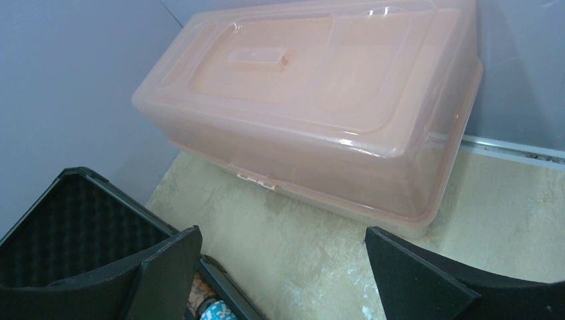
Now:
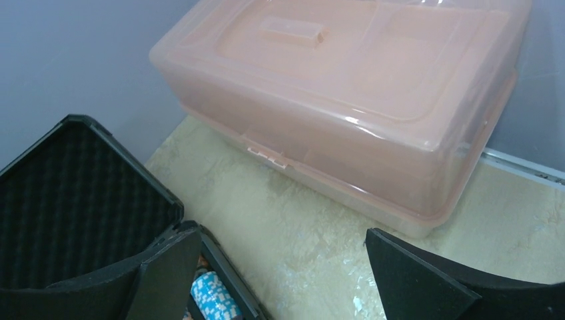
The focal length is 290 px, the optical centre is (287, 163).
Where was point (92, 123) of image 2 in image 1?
[88, 173]
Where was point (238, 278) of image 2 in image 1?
[246, 303]
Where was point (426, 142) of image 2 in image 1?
[394, 148]
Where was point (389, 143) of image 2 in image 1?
[358, 154]
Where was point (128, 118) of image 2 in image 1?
[124, 161]
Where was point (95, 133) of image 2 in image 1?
[92, 182]
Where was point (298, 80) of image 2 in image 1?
[268, 105]
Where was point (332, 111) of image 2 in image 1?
[301, 131]
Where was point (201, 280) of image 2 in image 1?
[210, 311]
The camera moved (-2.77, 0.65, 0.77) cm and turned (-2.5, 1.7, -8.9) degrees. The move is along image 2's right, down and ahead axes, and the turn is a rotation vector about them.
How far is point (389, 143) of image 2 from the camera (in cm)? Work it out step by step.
Same point in image 1: (358, 154)
Lens distortion: small
With the camera's turn undone = (358, 154) rotated by (2.5, -1.7, 8.9) degrees = (351, 152)
Parallax in x = 351 - 389 = -38 px
Pixels from centre = 351 - 287 = 64 px
Depth = (focal length * move right - pixels from centre * move ahead) / parallax = (290 * (-2.77) - 64 * 0.77) / (-38) = (-803.3 - 49.28) / (-38) = -852.58 / (-38) = 22.4 cm
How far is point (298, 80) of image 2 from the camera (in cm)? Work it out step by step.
Same point in image 1: (268, 105)
Lens distortion: small
With the camera's turn undone = (268, 105) rotated by (2.5, -1.7, 8.9) degrees = (269, 89)
Parallax in x = 269 - 298 = -29 px
Pixels from centre = 269 - 287 = -18 px
Depth = (focal length * move right - pixels from centre * move ahead) / parallax = (290 * (-2.77) - (-18) * 0.77) / (-29) = (-803.3 - (-13.86)) / (-29) = -789.44 / (-29) = 27.2 cm
